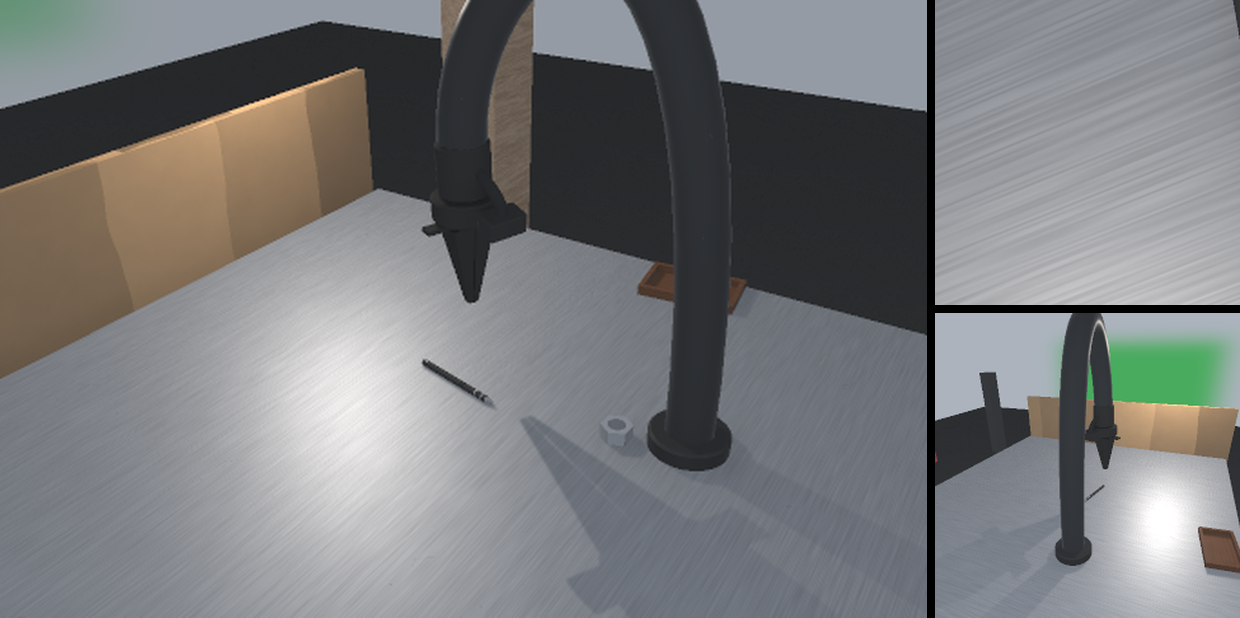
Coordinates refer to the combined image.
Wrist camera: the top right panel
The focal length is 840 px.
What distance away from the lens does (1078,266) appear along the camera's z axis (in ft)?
0.75

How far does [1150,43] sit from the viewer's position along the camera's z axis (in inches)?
8.32

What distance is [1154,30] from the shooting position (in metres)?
0.21

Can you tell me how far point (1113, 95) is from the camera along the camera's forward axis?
215 millimetres
